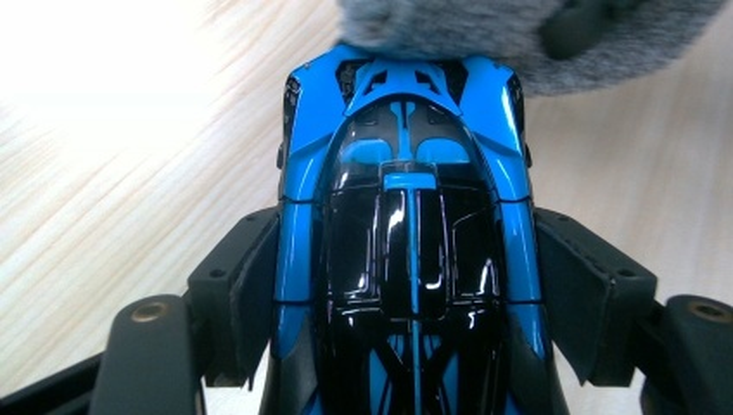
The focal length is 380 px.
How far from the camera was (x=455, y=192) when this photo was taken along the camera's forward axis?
7.7 cm

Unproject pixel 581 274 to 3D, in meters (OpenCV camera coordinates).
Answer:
(0.039, 0.012, 0.067)

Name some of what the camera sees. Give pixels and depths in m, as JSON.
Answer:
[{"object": "blue-and-black toy car", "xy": [412, 225], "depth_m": 0.073}]

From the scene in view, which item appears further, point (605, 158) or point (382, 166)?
point (605, 158)

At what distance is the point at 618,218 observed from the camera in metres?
0.183

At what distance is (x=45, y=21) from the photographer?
231 millimetres

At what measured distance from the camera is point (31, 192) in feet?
0.584

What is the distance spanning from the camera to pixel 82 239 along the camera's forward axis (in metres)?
0.169

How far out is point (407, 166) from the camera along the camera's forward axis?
3.17 inches

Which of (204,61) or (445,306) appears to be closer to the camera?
(445,306)

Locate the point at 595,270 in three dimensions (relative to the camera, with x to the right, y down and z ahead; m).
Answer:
(0.039, 0.011, 0.064)

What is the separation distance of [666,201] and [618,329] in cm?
17.1

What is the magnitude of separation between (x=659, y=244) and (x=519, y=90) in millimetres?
140

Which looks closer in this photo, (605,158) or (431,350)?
(431,350)

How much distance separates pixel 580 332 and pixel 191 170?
17.9 cm

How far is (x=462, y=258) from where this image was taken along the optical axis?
73 millimetres

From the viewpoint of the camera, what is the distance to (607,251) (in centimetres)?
6.7

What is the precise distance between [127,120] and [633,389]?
0.266m
